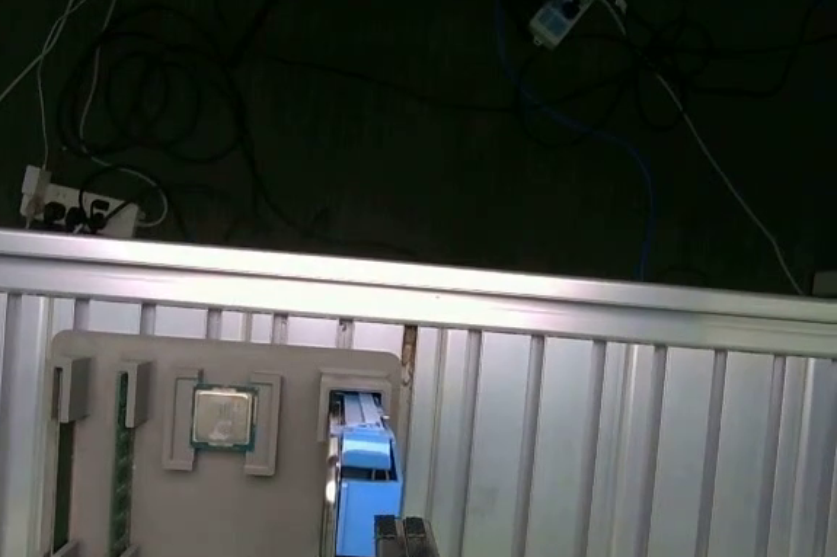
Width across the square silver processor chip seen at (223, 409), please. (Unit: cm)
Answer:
About 3.4 centimeters, judging by the image.
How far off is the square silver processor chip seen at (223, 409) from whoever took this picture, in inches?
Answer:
I'd estimate 13.0 inches.
